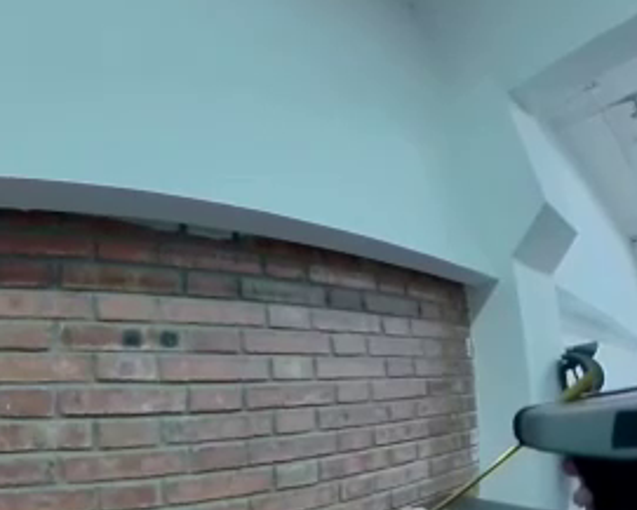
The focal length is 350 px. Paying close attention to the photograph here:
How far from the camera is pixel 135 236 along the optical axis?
2.107 feet

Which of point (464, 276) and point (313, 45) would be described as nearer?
point (313, 45)

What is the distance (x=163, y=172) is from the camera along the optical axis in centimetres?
58.1

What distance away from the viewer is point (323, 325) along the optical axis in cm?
84.5

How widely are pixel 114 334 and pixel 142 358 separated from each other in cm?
6.8

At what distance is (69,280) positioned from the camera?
1.744ft

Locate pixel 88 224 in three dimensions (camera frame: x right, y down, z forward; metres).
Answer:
(-0.422, -0.081, 0.592)

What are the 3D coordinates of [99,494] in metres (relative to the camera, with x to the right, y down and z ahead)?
(-0.350, 0.385, 0.414)

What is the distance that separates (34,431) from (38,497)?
114 millimetres

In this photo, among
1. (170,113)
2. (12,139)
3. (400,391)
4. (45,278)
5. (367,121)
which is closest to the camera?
(12,139)

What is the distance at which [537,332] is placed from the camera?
1.166 metres

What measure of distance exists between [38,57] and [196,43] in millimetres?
337

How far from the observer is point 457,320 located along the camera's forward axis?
1206 mm

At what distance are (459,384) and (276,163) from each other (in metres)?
0.879

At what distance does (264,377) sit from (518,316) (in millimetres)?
873

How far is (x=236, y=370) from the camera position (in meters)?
0.665

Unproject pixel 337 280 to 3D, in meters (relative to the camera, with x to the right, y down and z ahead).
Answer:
(0.048, 0.064, 0.924)

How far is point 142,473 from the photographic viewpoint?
1.553 ft

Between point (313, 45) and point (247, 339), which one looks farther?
point (313, 45)

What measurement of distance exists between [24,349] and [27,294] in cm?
9.8

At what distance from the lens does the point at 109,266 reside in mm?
587

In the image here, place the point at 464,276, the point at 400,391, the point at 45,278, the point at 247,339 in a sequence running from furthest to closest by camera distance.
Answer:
the point at 464,276, the point at 400,391, the point at 247,339, the point at 45,278

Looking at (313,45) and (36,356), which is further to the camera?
(313,45)
